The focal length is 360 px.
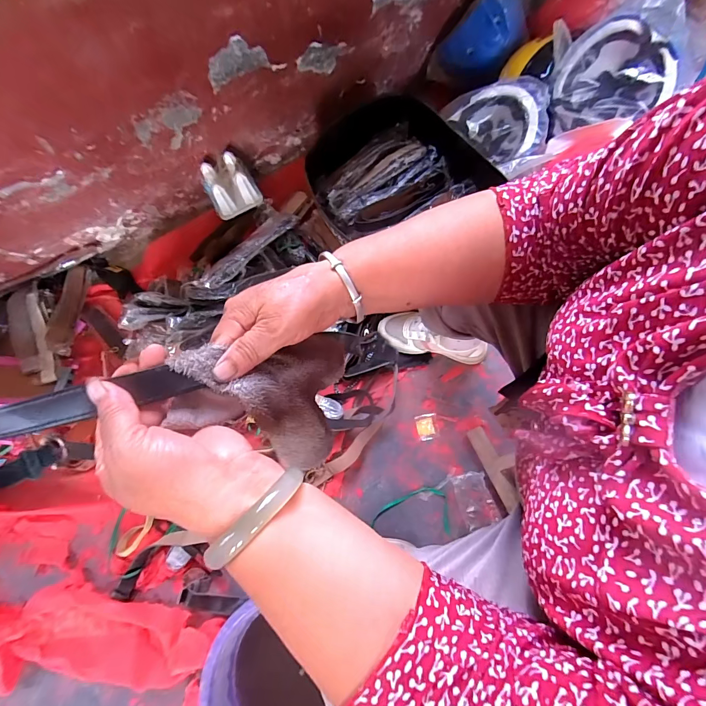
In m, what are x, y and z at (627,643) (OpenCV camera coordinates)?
(0.143, 0.151, 0.187)

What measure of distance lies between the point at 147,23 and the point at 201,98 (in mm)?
153

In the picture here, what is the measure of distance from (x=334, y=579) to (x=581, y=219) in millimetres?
290

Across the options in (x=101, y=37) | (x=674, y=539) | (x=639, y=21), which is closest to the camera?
(x=674, y=539)

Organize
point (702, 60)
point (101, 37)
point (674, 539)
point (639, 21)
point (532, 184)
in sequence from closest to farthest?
point (674, 539) → point (532, 184) → point (101, 37) → point (639, 21) → point (702, 60)

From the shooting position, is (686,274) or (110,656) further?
(110,656)

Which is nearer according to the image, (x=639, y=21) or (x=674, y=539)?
(x=674, y=539)

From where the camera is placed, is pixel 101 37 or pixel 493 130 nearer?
pixel 101 37

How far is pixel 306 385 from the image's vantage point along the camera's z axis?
0.971ft

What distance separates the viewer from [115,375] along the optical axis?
237 millimetres

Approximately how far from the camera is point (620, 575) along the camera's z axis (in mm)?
191

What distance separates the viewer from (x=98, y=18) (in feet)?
2.011

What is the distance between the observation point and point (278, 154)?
1015 millimetres

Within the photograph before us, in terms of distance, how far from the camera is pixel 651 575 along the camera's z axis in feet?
0.593

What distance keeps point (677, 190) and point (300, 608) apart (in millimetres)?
314

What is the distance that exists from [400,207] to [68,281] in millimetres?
869

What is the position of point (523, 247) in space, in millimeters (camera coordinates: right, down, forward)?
(141, -87, 299)

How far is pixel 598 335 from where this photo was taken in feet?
0.800

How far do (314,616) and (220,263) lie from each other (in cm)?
77.7

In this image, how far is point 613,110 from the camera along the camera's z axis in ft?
2.713

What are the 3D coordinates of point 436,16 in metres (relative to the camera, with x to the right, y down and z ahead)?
(0.210, -0.850, 0.908)

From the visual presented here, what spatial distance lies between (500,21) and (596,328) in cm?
102.1

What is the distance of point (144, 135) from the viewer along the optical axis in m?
0.797
